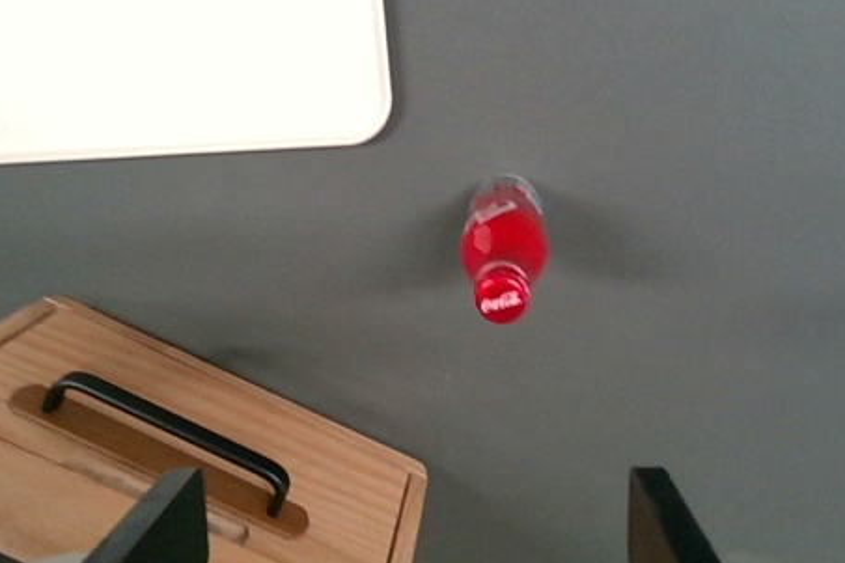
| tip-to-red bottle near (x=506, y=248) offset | Right by 3.7 cm; up by 1.4 cm; forward by 25.3 cm |
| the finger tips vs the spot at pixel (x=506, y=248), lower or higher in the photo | Lower |
